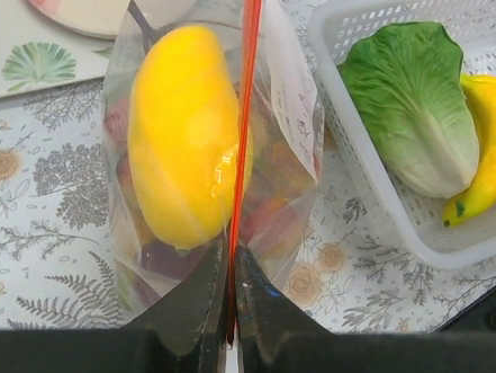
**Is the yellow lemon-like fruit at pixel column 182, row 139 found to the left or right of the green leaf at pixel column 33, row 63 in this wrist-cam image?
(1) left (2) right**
(2)

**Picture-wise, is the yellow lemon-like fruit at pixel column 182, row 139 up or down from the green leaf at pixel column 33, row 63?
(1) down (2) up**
(1)

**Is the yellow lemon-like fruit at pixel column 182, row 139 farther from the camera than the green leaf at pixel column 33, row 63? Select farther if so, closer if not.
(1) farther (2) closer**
(2)

